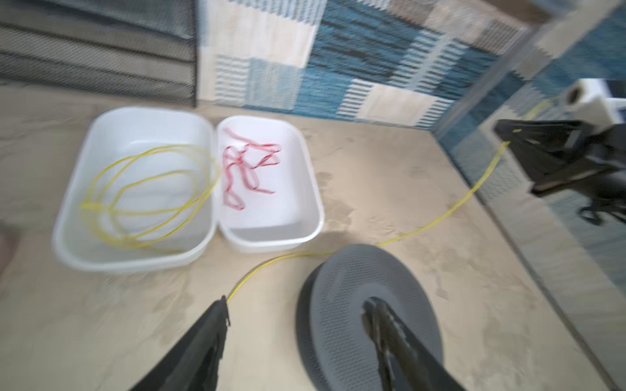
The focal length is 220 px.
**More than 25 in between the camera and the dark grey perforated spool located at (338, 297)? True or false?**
False.

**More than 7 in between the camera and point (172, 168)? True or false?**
True.

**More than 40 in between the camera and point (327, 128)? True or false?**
False.

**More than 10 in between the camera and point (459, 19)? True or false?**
True.

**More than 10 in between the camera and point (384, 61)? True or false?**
True.

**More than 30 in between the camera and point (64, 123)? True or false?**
False.

